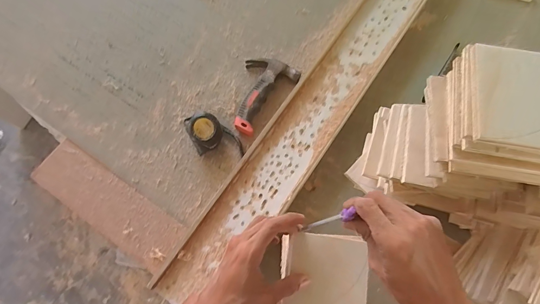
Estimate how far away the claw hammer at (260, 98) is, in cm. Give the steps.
Edge pixels: (289, 65), (235, 127)
Actual span across the view ≈ 15.7 cm
Span in pixels = √((289 - 235)² + (127 - 65)²) = 82 px
Focal length ≈ 320 px
Depth = focal length × actual span / span in pixels = 320 × 15.7 / 82 = 61.3 cm
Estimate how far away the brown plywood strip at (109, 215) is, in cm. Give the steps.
Edge pixels: (45, 158), (171, 252)
Actual span across the view ≈ 27.0 cm
Span in pixels = √((171 - 45)² + (252 - 158)²) = 157 px
Depth = focal length × actual span / span in pixels = 320 × 27.0 / 157 = 55.0 cm
